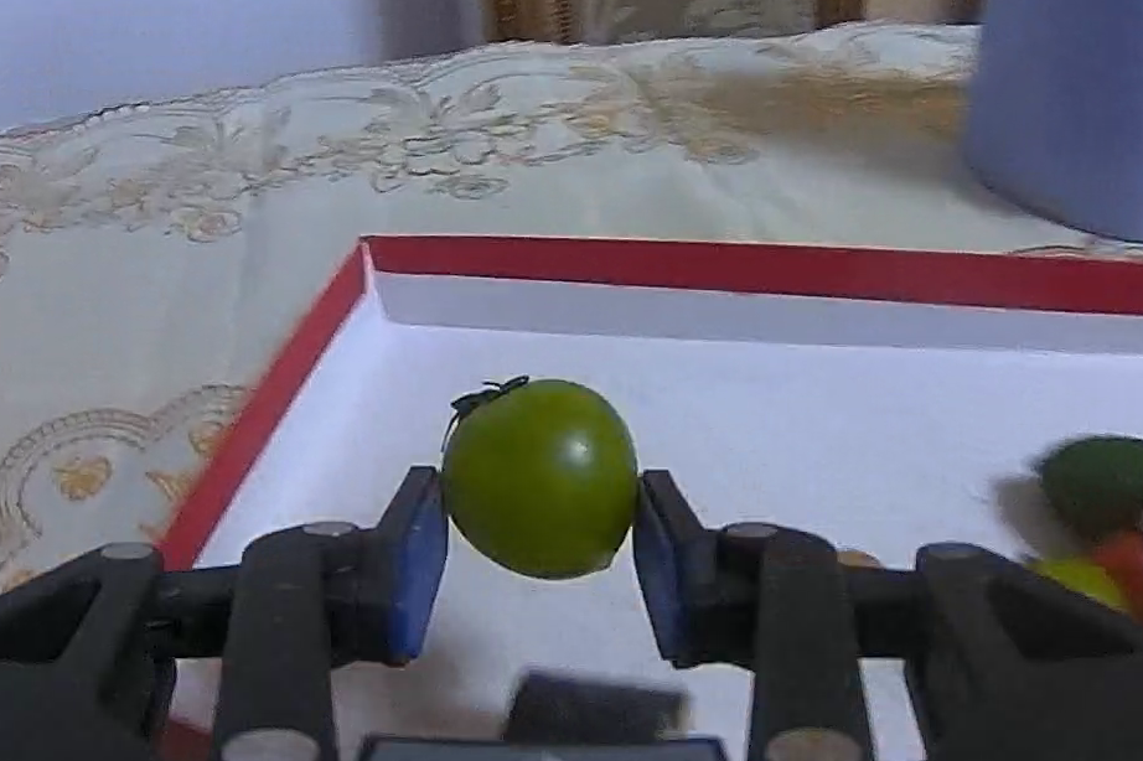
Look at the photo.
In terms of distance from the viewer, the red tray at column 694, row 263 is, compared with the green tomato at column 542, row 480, farther.
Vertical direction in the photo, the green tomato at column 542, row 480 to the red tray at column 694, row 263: up.
